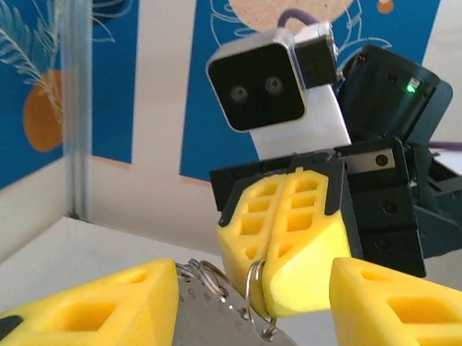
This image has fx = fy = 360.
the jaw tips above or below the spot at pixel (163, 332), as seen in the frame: above
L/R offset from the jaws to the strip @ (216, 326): 0.5 inches left
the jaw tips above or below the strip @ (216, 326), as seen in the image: above
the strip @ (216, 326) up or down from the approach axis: down
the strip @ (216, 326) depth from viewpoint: 5.2 inches
